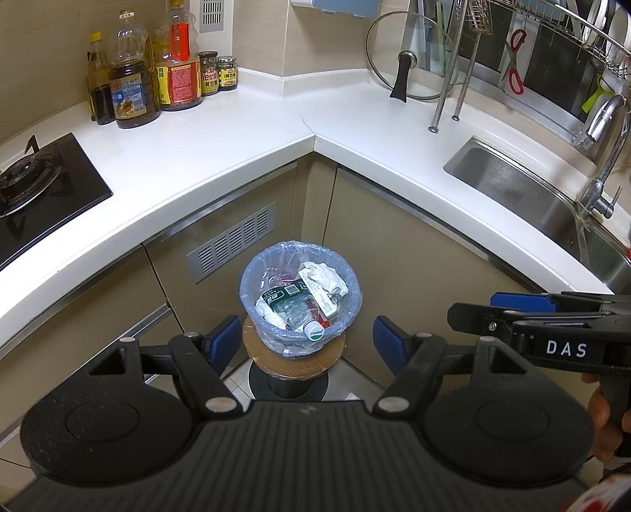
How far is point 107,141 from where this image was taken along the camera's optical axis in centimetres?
50.3

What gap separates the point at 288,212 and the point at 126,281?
1.304ft

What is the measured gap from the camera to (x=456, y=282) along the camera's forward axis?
1.732 ft

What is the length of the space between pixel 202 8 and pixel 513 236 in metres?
0.910

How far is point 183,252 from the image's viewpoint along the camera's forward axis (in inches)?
18.72

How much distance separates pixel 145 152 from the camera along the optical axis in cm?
47.0

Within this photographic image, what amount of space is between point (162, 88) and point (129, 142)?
178 mm

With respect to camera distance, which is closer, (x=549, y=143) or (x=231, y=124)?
(x=231, y=124)

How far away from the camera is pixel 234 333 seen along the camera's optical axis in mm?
129

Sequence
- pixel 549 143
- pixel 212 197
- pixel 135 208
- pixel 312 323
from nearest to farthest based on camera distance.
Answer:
pixel 135 208 < pixel 212 197 < pixel 312 323 < pixel 549 143

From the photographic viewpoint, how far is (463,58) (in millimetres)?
822

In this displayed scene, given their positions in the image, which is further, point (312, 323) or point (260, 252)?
point (260, 252)

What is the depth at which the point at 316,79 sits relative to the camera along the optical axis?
75.4 centimetres

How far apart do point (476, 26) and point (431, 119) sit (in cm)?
34.6

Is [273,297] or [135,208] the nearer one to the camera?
[135,208]

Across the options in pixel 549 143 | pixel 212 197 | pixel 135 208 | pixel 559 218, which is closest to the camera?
pixel 135 208

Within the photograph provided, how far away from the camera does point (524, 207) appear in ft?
1.899

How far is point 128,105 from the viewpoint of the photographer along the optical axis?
1.652 feet

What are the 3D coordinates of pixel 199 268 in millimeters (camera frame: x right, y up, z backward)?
(-205, -37, -531)

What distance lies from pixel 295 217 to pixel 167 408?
67.1 centimetres

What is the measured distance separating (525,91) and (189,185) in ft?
3.428

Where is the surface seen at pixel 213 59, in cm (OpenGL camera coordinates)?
(-25.3, 50.5, -64.2)

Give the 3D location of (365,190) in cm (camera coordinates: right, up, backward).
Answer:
(11.6, 11.6, -57.6)
